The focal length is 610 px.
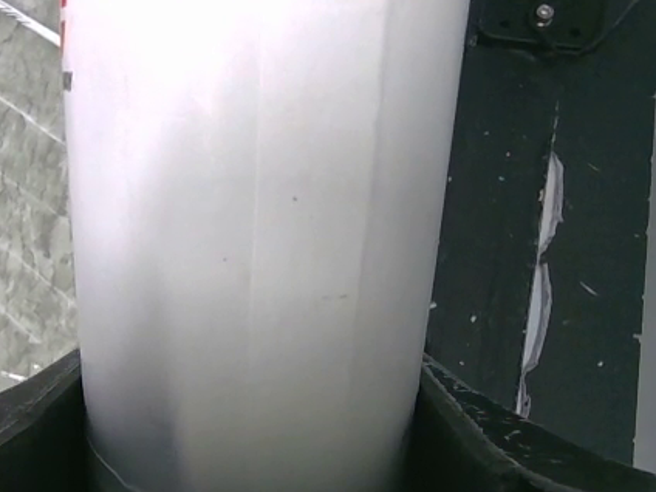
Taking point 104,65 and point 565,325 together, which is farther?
point 565,325

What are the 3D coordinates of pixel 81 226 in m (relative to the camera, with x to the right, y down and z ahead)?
(-0.035, -0.003, 0.083)

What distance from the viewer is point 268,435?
8.1 centimetres

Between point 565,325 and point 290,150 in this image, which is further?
point 565,325

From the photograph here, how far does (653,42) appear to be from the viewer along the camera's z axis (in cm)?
37.1

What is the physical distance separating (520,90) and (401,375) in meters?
0.31

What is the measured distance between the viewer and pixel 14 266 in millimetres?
349

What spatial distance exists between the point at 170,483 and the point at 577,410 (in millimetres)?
264

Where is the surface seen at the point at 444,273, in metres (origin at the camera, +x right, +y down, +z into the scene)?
(0.063, 0.015, 0.332)

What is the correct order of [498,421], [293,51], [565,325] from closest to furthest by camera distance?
[293,51] → [498,421] → [565,325]

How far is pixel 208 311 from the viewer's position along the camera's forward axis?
0.08 metres

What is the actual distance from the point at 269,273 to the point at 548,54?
1.137 ft

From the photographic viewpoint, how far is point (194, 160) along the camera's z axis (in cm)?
7.1

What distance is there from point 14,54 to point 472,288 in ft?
1.11

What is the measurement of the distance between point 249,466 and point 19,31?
16.81 inches

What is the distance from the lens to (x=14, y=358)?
1.078 ft

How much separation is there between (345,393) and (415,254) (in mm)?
21

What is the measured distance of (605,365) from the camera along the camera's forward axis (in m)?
0.31

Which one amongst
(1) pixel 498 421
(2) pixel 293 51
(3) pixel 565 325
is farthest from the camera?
(3) pixel 565 325

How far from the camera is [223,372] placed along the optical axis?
7.8 centimetres

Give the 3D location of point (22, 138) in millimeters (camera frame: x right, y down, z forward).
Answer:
(-197, -70, 380)

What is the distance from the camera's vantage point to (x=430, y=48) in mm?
74

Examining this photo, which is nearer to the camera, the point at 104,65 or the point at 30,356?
the point at 104,65
